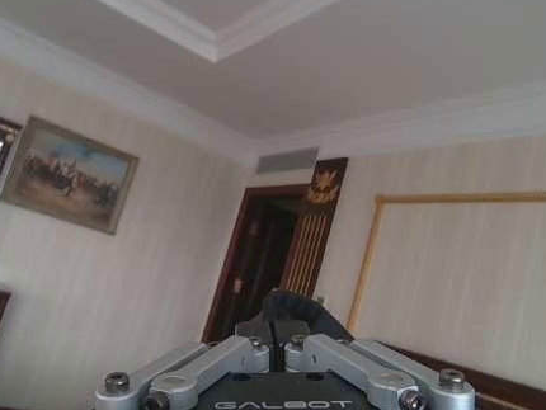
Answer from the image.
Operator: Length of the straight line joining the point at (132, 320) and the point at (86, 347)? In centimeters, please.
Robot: ~37.2 cm
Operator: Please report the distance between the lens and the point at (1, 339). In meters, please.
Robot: It's 3.141 m away.
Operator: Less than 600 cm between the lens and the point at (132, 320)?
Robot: yes
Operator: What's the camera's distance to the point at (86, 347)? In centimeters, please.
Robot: The point at (86, 347) sits about 346.4 cm away.
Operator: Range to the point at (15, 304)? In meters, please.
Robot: It's roughly 3.195 m from the lens.
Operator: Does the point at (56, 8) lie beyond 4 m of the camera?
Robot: no
